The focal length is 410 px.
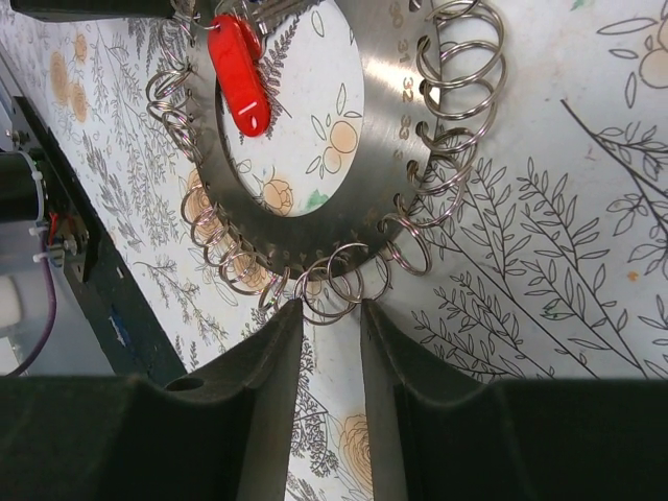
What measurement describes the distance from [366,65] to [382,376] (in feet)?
0.33

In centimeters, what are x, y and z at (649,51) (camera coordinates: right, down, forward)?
(6.8, -4.4, 8.8)

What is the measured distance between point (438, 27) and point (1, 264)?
0.77m

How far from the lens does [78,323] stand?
0.42 meters

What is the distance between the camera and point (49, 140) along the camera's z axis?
0.36 m

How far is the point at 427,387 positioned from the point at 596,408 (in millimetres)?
41

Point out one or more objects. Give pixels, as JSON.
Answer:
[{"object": "keyring", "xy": [381, 177]}]

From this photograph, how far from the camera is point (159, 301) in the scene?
276 mm

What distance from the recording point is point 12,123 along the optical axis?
421 mm

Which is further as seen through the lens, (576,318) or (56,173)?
(56,173)

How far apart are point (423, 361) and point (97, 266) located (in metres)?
0.35

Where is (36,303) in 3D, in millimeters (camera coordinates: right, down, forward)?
(-400, 65, 544)

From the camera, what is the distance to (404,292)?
5.63 inches

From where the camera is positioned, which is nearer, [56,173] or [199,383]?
[199,383]

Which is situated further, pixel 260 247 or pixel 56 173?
pixel 56 173

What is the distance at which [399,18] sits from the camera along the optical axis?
0.12m

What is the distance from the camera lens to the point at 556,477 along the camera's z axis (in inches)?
1.17

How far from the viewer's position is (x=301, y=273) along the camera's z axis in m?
0.17
